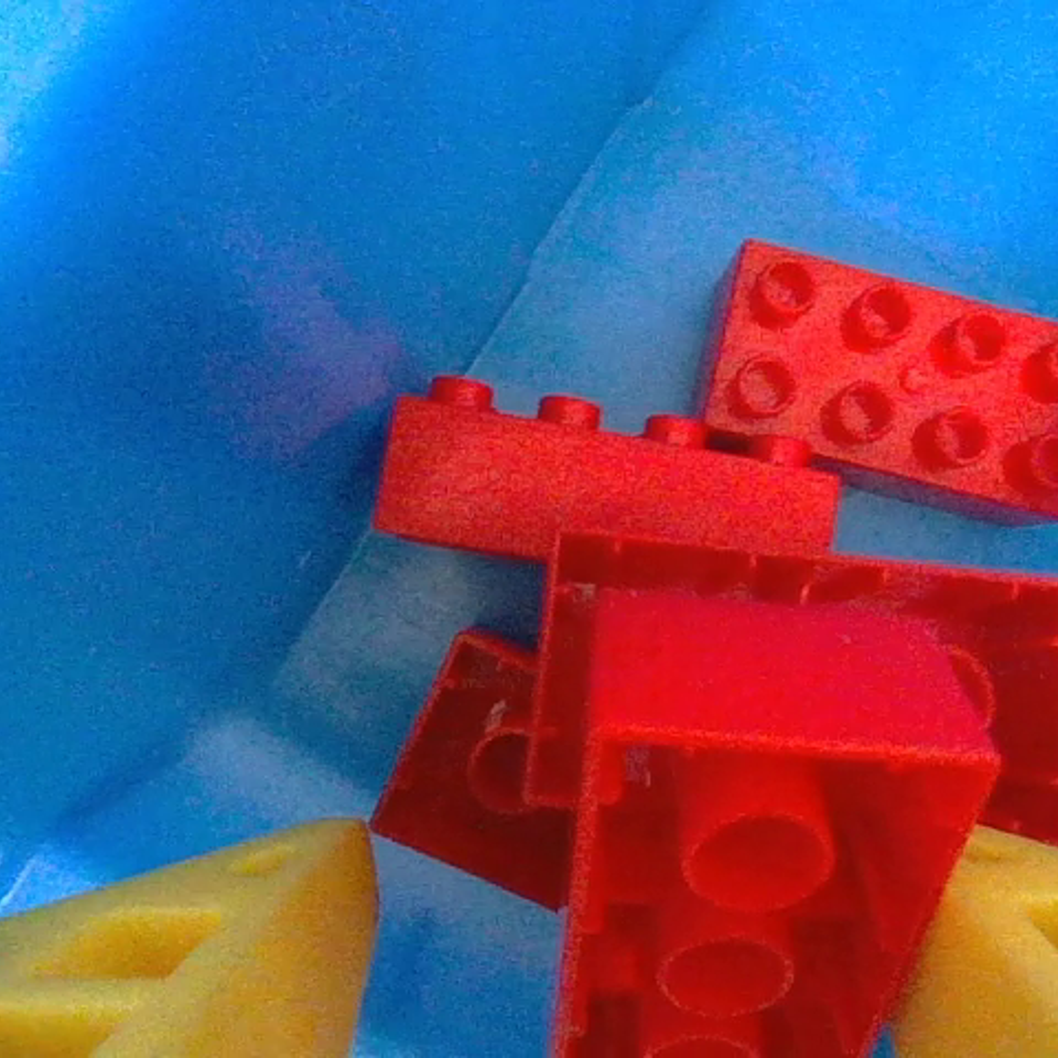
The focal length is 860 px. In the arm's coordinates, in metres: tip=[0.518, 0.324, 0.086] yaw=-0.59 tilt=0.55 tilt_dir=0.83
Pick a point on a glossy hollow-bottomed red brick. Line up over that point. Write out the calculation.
Glossy hollow-bottomed red brick: pixel (953, 402)
Where the gripper would land: (621, 855)
Offset right in the image: about 0.059 m
Offset up in the image: about 0.060 m
Image right, in the arm's axes = (cos(yaw), sin(yaw)) = (cos(-0.59), sin(-0.59)) = (0.831, -0.556)
Image up, in the arm's axes = (-sin(yaw), cos(yaw)) = (0.556, 0.831)
Move = offset right * image right + offset up * image up = 0.059 * (0.831, -0.556) + 0.060 * (0.556, 0.831) = (0.082, 0.017) m
Target = tip + move = (0.518, 0.324) + (0.082, 0.017) = (0.600, 0.341) m
Length of the move = sqrt(0.082^2 + 0.017^2) = 0.084 m
Lined up before moving (within 0.02 m)? 0.084 >= 0.02, so no
